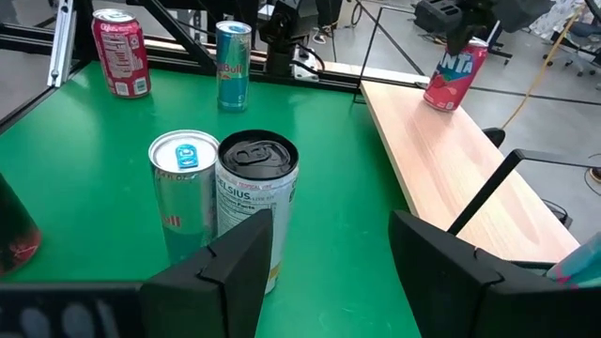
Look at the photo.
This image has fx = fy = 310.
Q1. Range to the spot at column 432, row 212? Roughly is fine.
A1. roughly 36 centimeters

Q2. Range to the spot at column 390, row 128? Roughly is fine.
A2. roughly 49 centimeters

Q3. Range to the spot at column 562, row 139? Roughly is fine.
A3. roughly 265 centimeters

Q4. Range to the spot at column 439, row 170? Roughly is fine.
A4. roughly 42 centimeters

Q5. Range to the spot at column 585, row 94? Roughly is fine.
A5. roughly 361 centimeters

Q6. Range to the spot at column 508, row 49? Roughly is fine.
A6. roughly 442 centimeters

